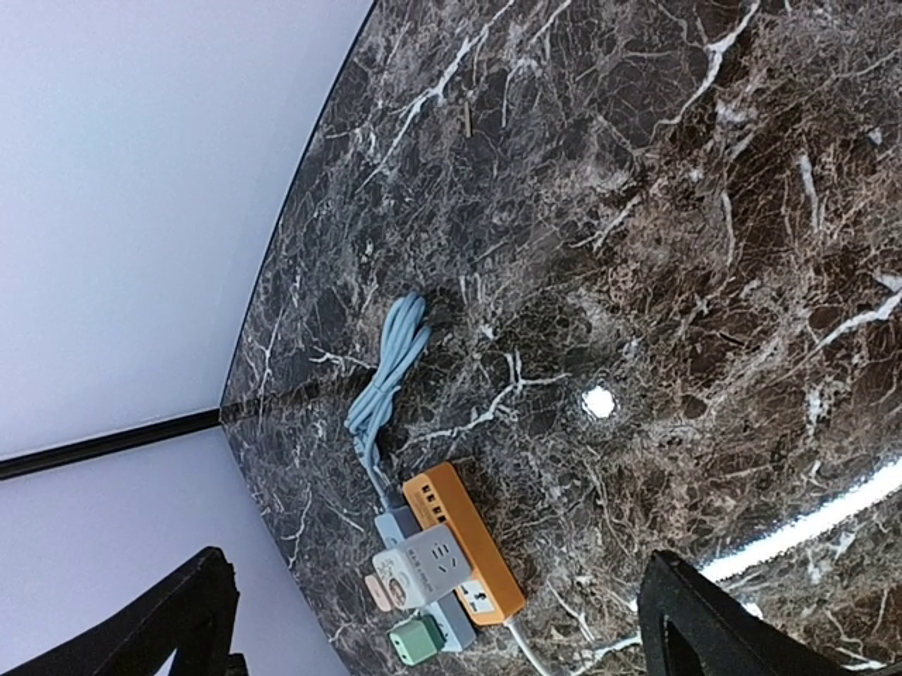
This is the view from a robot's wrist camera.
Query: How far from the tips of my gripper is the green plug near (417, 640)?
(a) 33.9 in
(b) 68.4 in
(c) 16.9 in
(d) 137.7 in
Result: (c)
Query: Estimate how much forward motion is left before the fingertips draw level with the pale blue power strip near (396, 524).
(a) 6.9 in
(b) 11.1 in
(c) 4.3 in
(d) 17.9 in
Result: (b)
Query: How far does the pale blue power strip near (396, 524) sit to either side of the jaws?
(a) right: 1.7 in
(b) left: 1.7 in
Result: (b)
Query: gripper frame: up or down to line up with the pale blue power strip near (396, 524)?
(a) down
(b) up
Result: (a)
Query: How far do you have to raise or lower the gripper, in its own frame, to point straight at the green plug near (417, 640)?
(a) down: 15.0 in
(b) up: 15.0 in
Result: (a)
